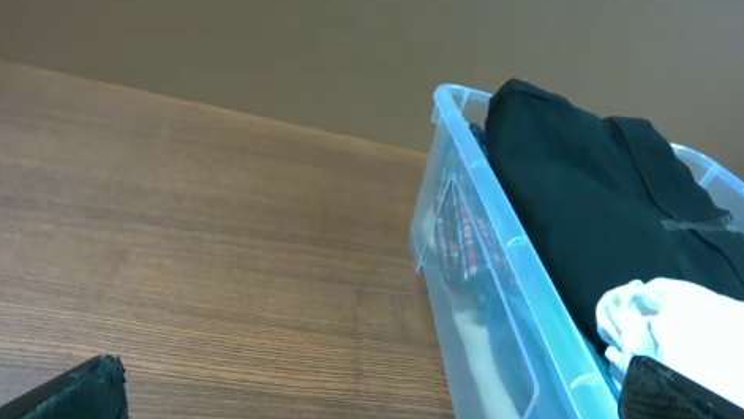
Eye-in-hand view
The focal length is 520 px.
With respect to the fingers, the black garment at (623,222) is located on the right.
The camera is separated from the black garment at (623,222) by 33.2 centimetres.
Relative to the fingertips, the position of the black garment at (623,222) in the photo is higher.
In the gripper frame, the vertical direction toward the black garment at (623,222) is down.
